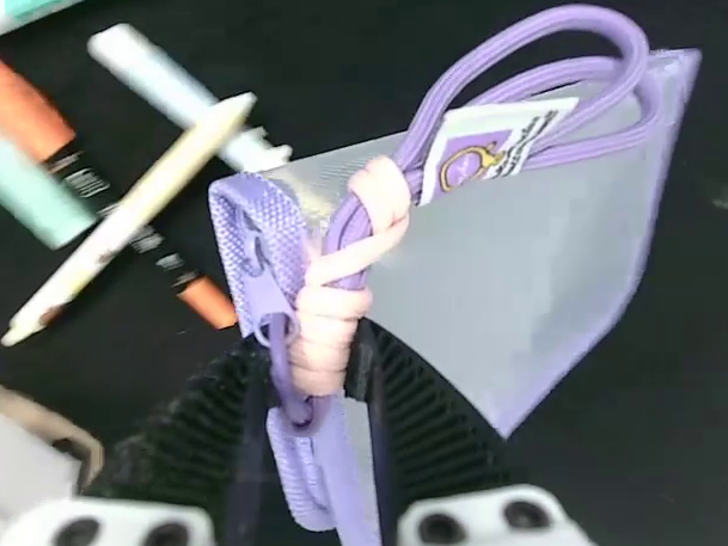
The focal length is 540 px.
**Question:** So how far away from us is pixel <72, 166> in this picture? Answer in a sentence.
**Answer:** It's about 215mm away.

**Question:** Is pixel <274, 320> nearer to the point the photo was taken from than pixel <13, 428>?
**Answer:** yes

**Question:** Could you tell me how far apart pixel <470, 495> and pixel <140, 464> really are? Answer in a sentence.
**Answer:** I get 50mm.

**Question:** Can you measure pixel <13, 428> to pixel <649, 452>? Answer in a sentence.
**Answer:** The distance is about 345mm.

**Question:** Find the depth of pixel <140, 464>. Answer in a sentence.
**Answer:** It's roughly 82mm from the lens.

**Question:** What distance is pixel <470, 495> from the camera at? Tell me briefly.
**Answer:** Roughly 82mm from the viewpoint.

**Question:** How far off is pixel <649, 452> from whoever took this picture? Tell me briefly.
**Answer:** Estimated at 331mm.

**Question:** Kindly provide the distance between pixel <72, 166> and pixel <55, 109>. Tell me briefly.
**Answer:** Approximately 24mm.

